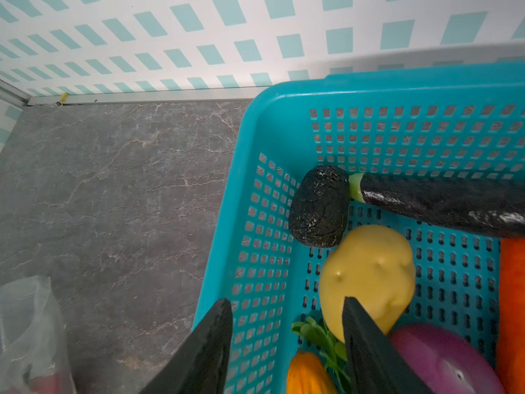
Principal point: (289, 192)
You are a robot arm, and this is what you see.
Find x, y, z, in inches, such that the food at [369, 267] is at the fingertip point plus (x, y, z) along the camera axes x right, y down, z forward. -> (2.5, 0.2, 2.9)
